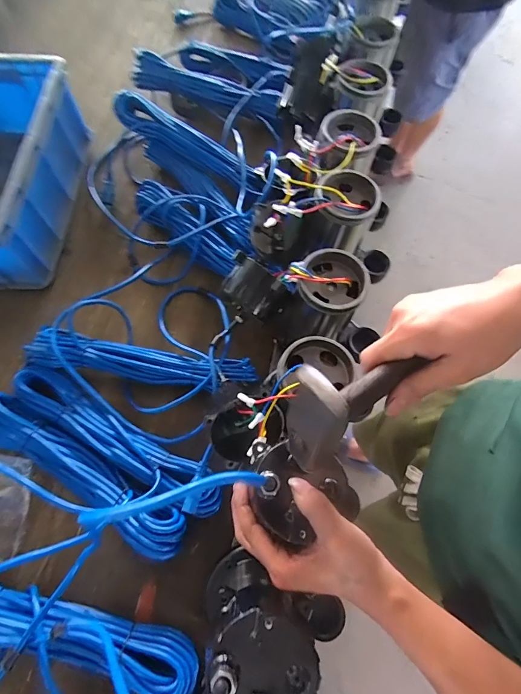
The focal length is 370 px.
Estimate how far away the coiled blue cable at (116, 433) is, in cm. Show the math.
Opposite edges: (17, 373), (218, 505)
Physical size ~ 34.2 cm
Apparent size = sqrt((218 - 17)**2 + (505 - 373)**2) = 240 px
Distance from the camera = focal length * physical size / apparent size = 370 * 34.2 / 240 = 52.7 cm
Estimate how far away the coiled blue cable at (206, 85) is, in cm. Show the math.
Opposite edges: (133, 68), (277, 110)
Physical size ~ 31.8 cm
Apparent size = sqrt((277 - 133)**2 + (110 - 68)**2) = 150 px
Distance from the camera = focal length * physical size / apparent size = 370 * 31.8 / 150 = 78.4 cm
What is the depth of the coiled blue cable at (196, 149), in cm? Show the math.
Opposite edges: (112, 104), (257, 193)
Physical size ~ 32.8 cm
Apparent size = sqrt((257 - 112)**2 + (193 - 104)**2) = 170 px
Distance from the camera = focal length * physical size / apparent size = 370 * 32.8 / 170 = 71.4 cm
